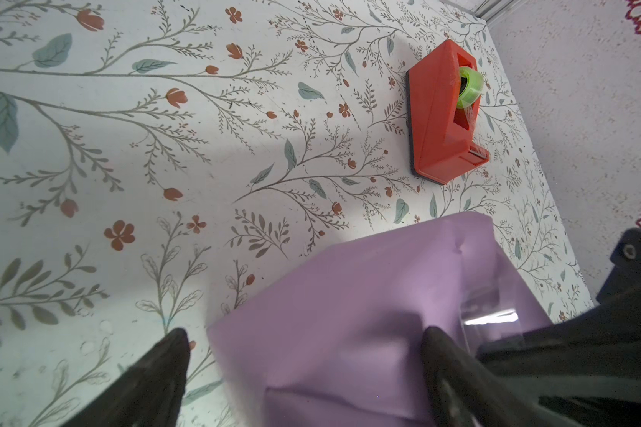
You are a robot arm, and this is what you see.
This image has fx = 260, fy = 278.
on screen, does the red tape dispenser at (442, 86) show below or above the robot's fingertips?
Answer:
In the 2D image, the red tape dispenser at (442, 86) is above the robot's fingertips.
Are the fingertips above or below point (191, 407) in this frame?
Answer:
The fingertips appear above point (191, 407) in the frame.
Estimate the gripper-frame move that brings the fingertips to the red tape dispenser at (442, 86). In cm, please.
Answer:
That's 16.7 cm to the right, 5.8 cm up and 26.7 cm forward.
